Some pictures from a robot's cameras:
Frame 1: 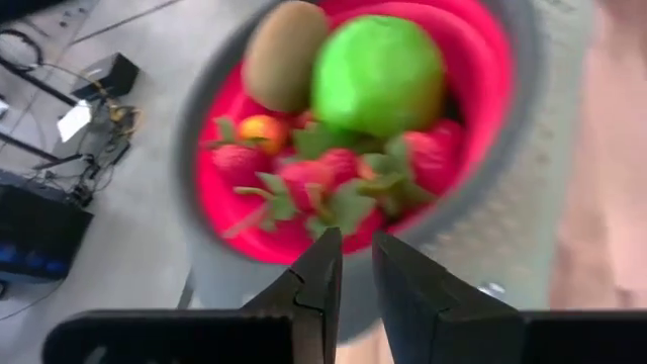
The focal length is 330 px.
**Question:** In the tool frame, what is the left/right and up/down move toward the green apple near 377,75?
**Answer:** It needs 15 millimeters right and 51 millimeters up.

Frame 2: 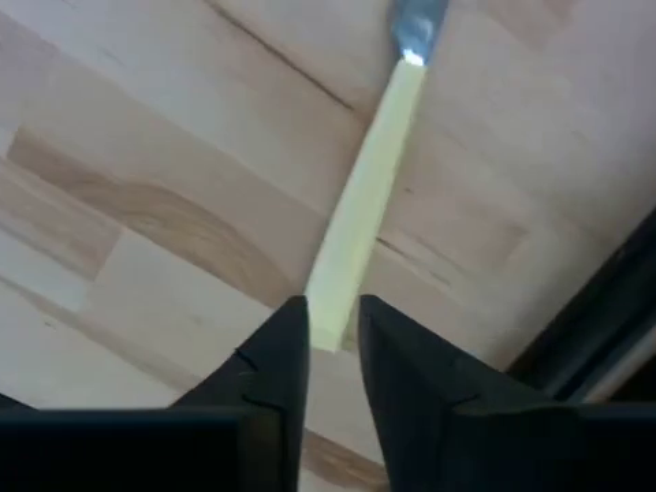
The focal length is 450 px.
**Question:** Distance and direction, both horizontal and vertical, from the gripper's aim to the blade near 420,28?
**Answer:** Shift it 29 millimeters right and 71 millimeters up.

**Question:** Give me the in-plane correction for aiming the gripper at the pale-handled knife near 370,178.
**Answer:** 15 millimeters right and 22 millimeters up, roughly.

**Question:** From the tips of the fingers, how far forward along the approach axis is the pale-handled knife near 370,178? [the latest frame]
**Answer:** 62 millimeters from the fingertips.

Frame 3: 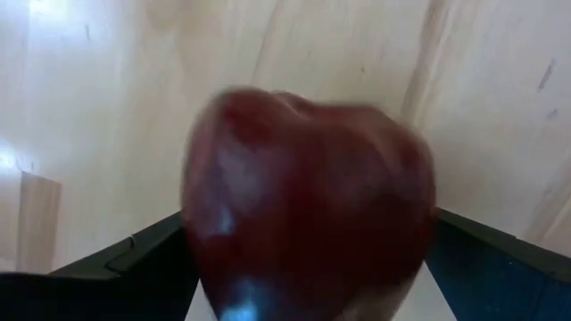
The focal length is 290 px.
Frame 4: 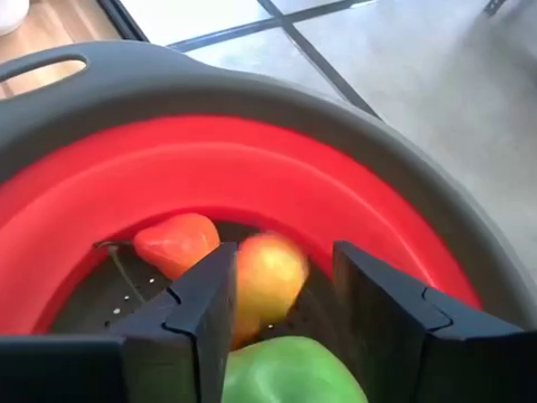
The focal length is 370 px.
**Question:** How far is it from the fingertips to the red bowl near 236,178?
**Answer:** The fingertips are 60 millimeters from the red bowl near 236,178.

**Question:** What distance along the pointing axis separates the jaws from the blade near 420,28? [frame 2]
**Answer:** 66 millimeters in the pointing direction.

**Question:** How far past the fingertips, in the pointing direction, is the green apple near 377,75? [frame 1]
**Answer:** Approx. 75 millimeters.

